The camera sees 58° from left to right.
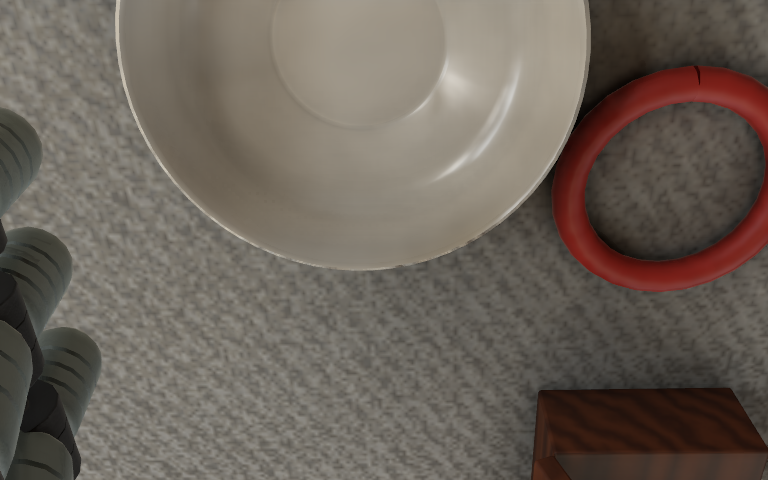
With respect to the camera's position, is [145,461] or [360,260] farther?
[145,461]

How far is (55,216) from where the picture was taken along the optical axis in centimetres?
35.5

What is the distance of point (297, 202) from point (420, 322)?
0.106 meters

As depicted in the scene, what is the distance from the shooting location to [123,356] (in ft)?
1.303

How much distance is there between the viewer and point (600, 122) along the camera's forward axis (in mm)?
307

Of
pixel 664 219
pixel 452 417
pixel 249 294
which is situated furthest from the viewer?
pixel 452 417

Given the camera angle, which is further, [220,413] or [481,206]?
[220,413]

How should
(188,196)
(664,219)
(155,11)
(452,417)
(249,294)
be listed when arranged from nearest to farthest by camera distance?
1. (155,11)
2. (188,196)
3. (664,219)
4. (249,294)
5. (452,417)

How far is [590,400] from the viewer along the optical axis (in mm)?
389

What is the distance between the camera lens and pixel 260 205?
310mm

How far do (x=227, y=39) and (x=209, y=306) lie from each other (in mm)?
151

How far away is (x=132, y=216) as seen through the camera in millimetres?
353

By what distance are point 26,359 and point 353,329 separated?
0.230m

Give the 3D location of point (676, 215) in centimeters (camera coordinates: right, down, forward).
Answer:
(14.6, -1.2, 34.4)

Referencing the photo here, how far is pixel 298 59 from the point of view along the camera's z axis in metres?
0.305

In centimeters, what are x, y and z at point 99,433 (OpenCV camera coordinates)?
(-17.7, 12.0, 42.7)

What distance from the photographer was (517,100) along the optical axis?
297 millimetres

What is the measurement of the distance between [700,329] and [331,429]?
0.722 ft

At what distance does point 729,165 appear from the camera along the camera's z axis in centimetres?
33.0

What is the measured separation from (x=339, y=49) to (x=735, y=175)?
199 millimetres

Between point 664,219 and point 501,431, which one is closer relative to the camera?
point 664,219

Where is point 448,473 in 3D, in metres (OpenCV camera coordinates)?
(0.041, 0.148, 0.434)
